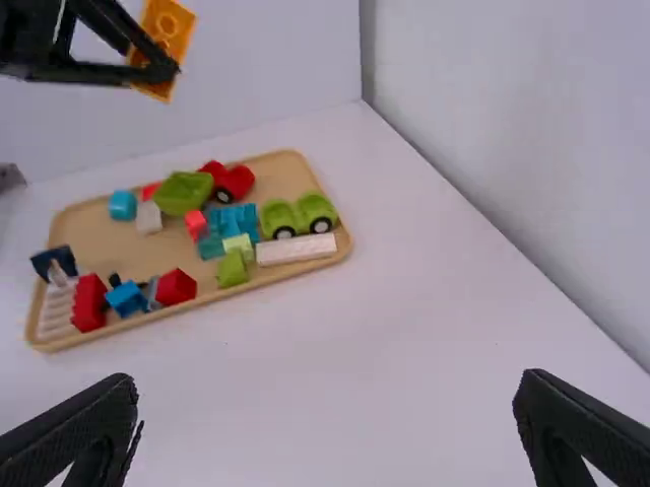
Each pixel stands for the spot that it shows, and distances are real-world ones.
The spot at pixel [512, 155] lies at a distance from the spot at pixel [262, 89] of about 44 centimeters.
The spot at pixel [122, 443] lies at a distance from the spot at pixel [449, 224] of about 48 centimeters.
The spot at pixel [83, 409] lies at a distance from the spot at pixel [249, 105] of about 71 centimeters.
